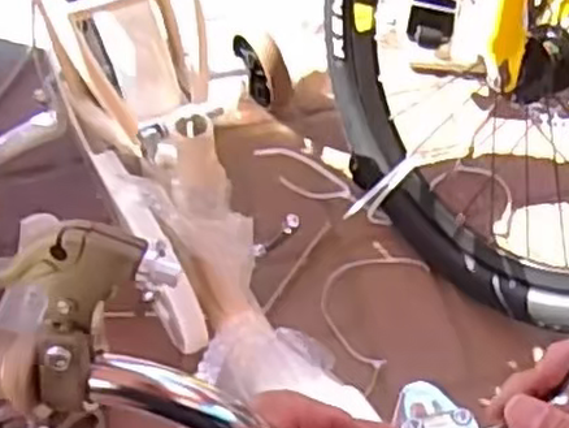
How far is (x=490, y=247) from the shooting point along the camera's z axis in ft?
2.930

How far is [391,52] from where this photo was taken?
3.641ft

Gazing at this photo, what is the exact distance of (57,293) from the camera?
0.332 meters

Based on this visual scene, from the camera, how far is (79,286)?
1.080 ft

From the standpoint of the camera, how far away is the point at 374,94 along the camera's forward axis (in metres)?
0.951

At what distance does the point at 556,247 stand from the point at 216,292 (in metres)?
0.342

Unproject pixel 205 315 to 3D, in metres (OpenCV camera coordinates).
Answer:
(-0.072, 0.094, 0.790)

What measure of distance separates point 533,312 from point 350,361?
0.200 meters

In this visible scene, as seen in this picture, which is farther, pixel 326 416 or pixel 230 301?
pixel 230 301

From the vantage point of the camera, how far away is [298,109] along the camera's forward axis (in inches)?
41.16

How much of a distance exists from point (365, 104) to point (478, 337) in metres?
0.289

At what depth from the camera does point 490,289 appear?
89.0 centimetres

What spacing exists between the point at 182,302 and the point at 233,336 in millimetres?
55

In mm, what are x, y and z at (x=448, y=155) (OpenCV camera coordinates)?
(206, -73, 1053)

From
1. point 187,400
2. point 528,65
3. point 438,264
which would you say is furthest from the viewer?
point 438,264

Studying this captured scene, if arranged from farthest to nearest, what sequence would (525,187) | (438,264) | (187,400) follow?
(438,264)
(525,187)
(187,400)

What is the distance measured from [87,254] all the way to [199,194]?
412 mm

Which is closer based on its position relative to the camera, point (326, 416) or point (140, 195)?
point (326, 416)

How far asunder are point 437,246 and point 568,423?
21.13 inches

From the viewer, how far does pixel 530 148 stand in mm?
838

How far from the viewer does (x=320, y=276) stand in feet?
3.141

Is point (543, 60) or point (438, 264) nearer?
point (543, 60)

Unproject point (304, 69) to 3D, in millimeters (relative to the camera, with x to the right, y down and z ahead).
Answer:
(27, -185, 1091)
